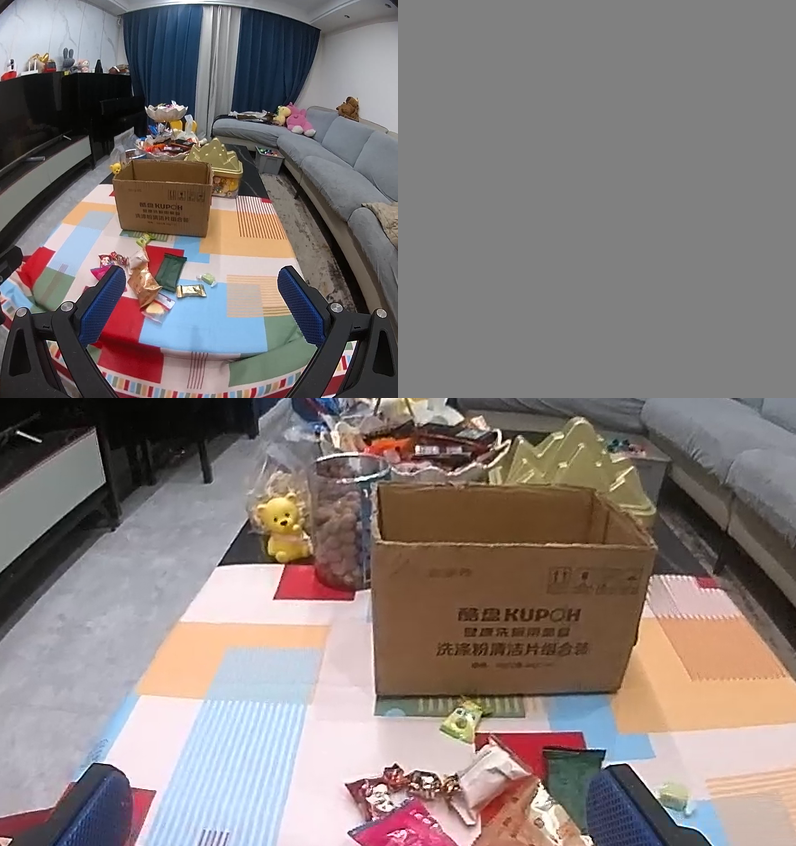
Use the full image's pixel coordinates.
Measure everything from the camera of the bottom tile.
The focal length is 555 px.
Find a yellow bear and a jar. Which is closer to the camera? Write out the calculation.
Yellow bear: at (282, 530), depth ≈ 70.7 cm
Jar: at (340, 521), depth ≈ 61.7 cm
Compare the depths: 61.7 < 70.7
Answer: jar
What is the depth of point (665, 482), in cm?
191.3
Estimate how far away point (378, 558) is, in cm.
41.9
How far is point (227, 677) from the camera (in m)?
0.529
